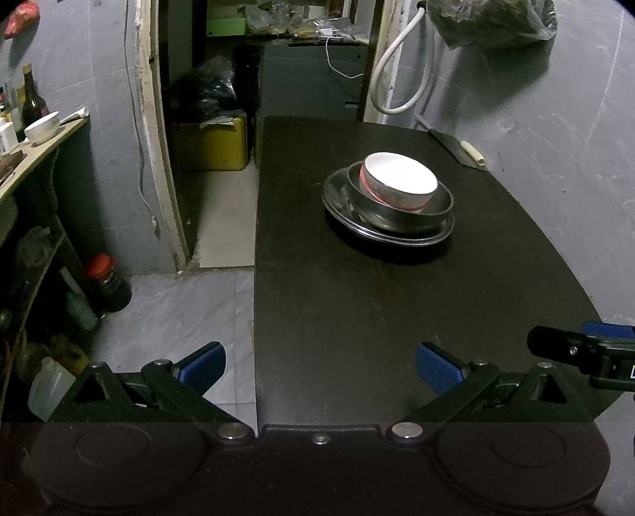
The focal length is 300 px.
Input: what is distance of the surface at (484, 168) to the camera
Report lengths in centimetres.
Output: About 57.3 cm
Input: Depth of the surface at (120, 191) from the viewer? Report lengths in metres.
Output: About 0.890 m
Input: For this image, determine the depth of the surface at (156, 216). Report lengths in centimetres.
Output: About 101.6 cm
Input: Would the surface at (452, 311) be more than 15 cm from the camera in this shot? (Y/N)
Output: Y
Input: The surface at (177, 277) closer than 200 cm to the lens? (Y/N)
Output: Y
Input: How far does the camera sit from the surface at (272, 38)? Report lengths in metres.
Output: About 1.495 m
